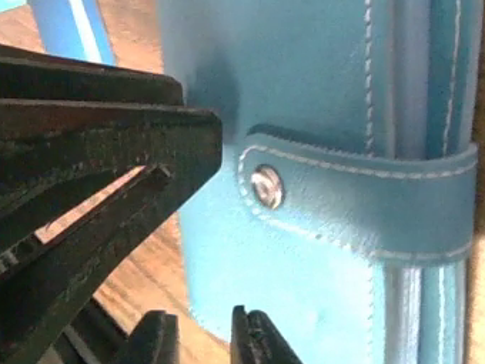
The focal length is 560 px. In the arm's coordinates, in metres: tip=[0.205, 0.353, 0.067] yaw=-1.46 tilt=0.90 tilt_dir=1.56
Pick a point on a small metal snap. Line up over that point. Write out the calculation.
Small metal snap: pixel (266, 182)
Going straight down, the gripper lands at: (340, 272)
Gap right in the image ≈ -0.017 m
Gap up in the image ≈ 0.016 m
Image right, in the arm's axes = (cos(yaw), sin(yaw)) = (cos(-1.46), sin(-1.46)) = (0.111, -0.994)
Image up, in the arm's axes = (-sin(yaw), cos(yaw)) = (0.994, 0.111)
Move = gap right × image right + gap up × image up = -0.017 × (0.111, -0.994) + 0.016 × (0.994, 0.111) = (0.014, 0.019) m
Target = tip + move = (0.205, 0.353) + (0.014, 0.019) = (0.219, 0.372) m
Distance to move = √(0.014² + 0.019²) = 0.024 m
Lined up before the move (within 0.02 m)? 0.024 ≥ 0.02, so no
